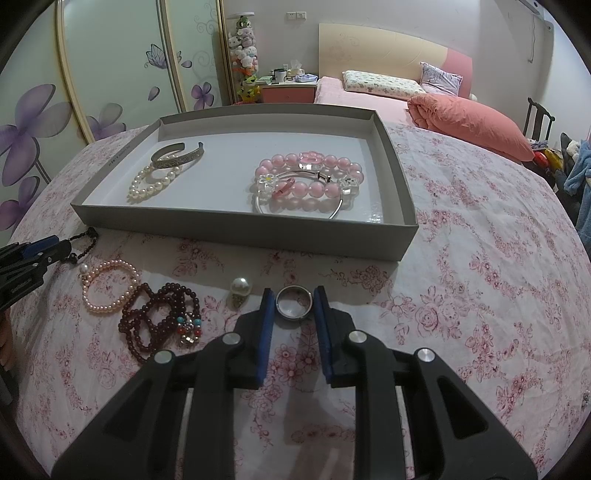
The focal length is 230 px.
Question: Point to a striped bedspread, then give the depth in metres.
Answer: no striped bedspread visible

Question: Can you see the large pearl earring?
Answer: yep

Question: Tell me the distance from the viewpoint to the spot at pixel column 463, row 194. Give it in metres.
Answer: 0.186 m

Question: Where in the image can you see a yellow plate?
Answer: no yellow plate visible

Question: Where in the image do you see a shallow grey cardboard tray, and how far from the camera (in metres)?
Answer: column 236, row 236, 0.144 m

